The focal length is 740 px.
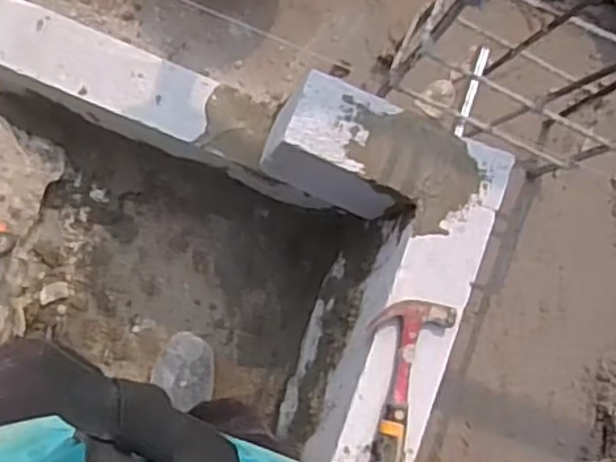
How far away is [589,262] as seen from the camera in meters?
1.305

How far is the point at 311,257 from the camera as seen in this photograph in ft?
3.966

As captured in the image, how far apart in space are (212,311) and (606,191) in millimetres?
706

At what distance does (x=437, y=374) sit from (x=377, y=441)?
4.18 inches

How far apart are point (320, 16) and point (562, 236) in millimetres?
558

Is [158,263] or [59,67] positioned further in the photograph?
[158,263]

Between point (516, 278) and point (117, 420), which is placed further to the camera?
point (516, 278)

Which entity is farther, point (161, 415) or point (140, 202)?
point (140, 202)

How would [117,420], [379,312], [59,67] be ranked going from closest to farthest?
[117,420]
[379,312]
[59,67]

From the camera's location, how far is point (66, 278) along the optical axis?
115.3cm

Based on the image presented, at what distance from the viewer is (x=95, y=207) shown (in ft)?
3.835

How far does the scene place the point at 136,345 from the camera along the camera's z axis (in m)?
1.173

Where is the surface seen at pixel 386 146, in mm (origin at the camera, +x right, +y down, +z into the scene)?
(89, -97, 876)

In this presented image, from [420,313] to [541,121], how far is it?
585 mm

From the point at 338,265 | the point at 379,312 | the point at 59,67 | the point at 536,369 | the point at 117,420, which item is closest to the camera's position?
the point at 117,420

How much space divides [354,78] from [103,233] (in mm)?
484

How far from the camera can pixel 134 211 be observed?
3.885 feet

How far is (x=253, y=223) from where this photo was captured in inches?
47.71

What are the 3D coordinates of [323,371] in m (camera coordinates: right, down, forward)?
(0.018, 0.193, 1.006)

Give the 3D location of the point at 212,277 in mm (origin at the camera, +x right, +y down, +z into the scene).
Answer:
(-159, 77, 1207)

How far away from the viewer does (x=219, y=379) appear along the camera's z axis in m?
1.189

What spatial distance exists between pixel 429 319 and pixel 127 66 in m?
0.521

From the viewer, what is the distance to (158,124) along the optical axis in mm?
1010
